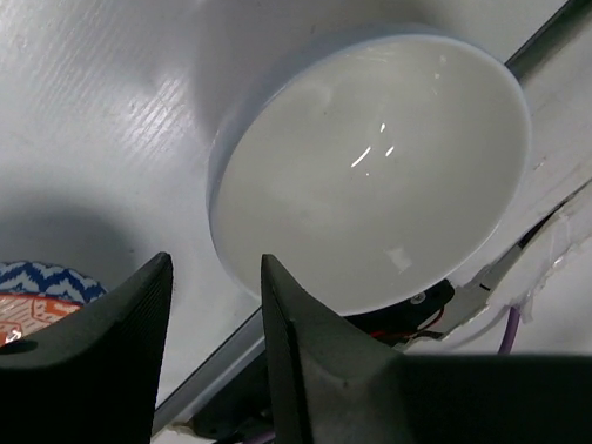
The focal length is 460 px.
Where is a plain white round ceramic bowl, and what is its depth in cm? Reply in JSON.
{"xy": [369, 167], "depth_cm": 22.3}
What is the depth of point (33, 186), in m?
0.21
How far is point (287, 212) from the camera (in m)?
0.22
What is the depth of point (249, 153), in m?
0.21
